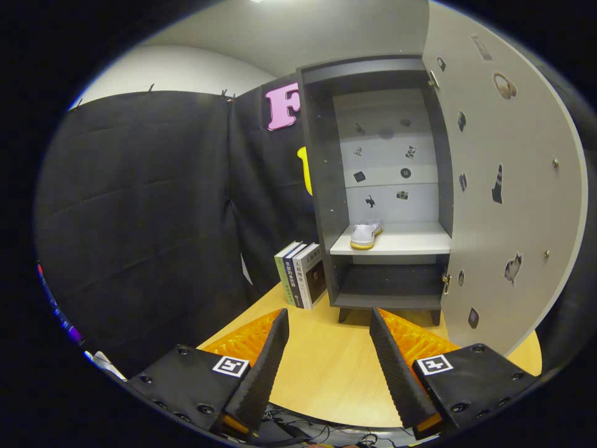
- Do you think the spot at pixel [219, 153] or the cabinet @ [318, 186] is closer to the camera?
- The cabinet @ [318, 186] is the nearer one.
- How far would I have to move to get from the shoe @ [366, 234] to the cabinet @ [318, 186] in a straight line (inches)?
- It's about 7.6 inches.
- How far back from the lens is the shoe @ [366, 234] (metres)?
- About 0.510 metres.
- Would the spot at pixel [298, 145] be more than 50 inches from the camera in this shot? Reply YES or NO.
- NO
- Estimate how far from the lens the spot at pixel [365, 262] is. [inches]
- 31.4 inches from the camera.
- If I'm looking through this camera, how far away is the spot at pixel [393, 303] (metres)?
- 0.499 metres or so.
